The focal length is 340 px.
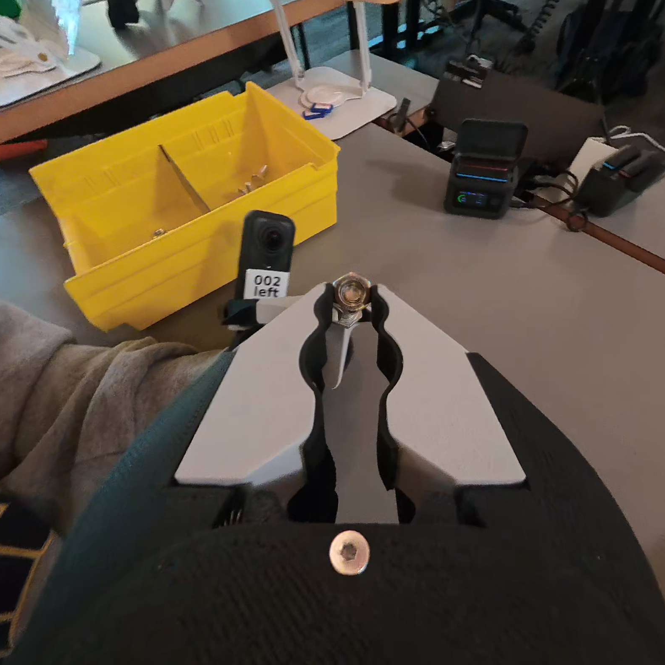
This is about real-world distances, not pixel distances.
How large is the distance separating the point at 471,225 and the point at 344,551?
1.402 ft

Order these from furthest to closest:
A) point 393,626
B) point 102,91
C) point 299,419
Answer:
point 102,91
point 299,419
point 393,626

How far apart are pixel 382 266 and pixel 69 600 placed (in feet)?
1.23

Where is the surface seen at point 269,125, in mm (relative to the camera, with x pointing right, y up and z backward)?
(-81, 280, -450)

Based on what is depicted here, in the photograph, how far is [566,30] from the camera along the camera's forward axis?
1.60m

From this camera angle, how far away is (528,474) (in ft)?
0.21

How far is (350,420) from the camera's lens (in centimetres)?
31.2

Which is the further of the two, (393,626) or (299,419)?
(299,419)

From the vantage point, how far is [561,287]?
0.35m

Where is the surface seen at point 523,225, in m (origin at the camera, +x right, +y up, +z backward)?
(0.238, 0.133, -0.397)

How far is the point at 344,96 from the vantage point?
1.892 feet

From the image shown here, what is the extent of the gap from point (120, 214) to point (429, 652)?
1.810ft

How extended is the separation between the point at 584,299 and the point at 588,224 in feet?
0.38

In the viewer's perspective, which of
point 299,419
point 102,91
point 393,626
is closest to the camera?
point 393,626

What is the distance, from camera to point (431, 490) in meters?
0.07

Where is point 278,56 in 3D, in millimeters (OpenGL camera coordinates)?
(-105, 562, -671)

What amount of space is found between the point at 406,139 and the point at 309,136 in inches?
10.30

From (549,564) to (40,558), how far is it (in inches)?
13.22

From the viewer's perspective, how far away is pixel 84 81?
0.48m

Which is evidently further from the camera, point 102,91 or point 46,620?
point 102,91

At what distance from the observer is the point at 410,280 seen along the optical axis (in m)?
0.38

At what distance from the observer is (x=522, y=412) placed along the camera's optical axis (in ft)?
0.25
